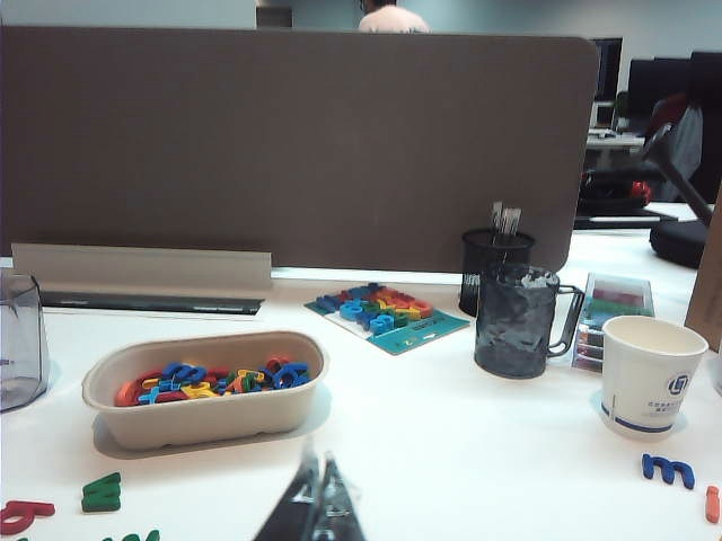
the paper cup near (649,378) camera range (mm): 397
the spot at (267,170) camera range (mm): 708
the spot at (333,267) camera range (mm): 757
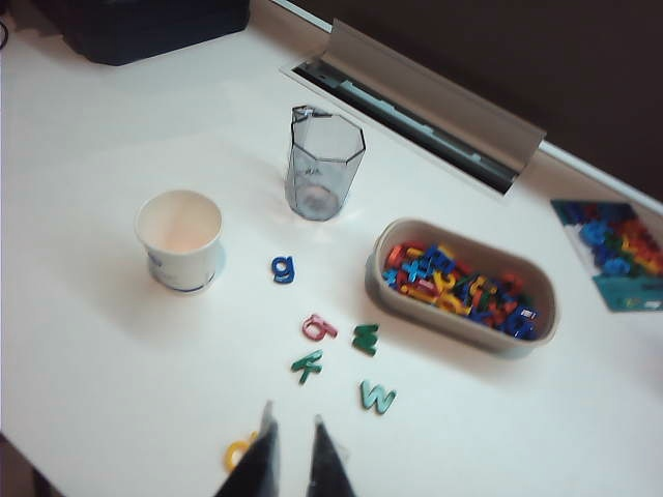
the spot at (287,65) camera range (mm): 736
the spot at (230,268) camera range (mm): 486
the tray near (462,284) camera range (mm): 492
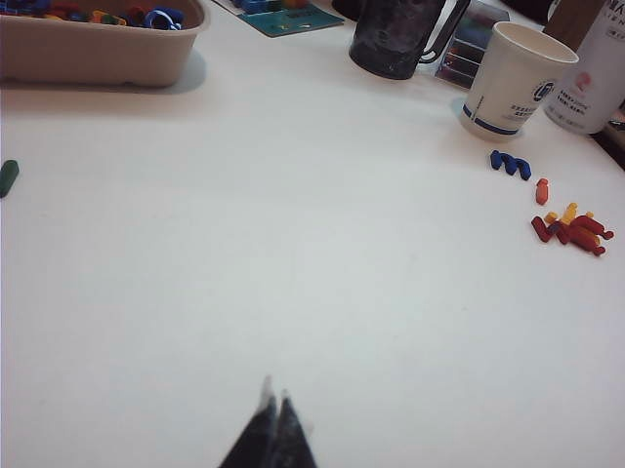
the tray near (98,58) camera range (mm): 287
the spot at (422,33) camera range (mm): 430
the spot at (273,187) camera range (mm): 282
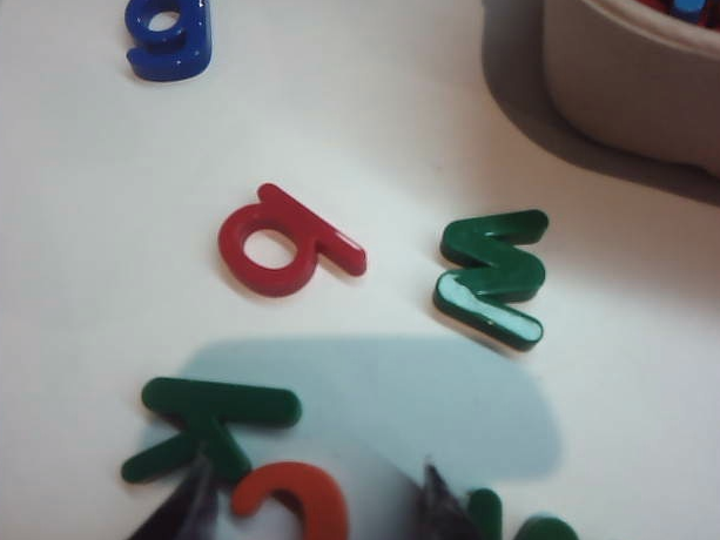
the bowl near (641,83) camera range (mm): 102
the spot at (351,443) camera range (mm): 110
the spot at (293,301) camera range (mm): 122
